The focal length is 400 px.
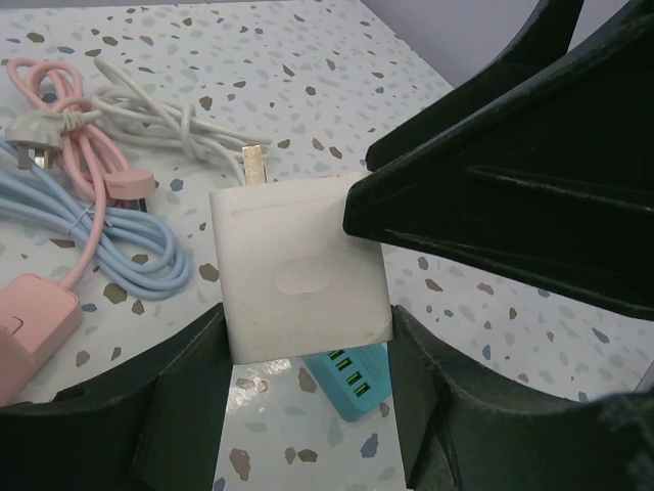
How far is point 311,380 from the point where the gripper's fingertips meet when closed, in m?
0.178

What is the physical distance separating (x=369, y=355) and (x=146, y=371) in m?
0.231

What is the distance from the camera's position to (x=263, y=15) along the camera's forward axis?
58.7 centimetres

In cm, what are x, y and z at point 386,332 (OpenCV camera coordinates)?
(1.7, 2.7, 12.6)

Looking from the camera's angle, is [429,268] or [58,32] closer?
[429,268]

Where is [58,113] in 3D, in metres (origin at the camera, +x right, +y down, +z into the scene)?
(-0.215, -0.106, 0.308)

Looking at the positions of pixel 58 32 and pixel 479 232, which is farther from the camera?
pixel 58 32

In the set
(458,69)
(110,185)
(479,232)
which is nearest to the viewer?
(479,232)

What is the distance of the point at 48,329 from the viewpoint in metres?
0.247

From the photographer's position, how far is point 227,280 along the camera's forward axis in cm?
12.3

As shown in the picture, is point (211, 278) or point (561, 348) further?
point (561, 348)

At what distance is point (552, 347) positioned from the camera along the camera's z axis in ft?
1.306

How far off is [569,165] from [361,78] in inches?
20.90

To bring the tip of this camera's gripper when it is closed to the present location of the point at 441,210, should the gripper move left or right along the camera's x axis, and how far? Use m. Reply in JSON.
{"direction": "right", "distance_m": 0.037}

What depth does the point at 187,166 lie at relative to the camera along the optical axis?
38.8cm

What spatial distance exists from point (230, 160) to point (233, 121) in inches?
3.98

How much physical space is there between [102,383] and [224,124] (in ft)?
1.308

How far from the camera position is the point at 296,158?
44.1 cm

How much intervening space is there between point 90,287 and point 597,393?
1.511 feet

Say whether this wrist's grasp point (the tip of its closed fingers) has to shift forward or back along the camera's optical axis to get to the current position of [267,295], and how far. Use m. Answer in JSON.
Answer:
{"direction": "back", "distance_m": 0.026}

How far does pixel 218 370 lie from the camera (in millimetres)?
118

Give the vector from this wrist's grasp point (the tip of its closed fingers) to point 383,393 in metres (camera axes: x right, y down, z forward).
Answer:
(0.044, 0.080, 0.139)

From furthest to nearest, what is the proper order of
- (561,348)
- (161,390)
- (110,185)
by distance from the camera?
(561,348)
(110,185)
(161,390)

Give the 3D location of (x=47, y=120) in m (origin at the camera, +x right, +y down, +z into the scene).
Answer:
(-0.215, -0.097, 0.296)

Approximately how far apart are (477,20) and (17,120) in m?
0.613

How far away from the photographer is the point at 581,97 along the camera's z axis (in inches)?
3.37

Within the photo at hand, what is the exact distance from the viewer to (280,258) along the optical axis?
122mm
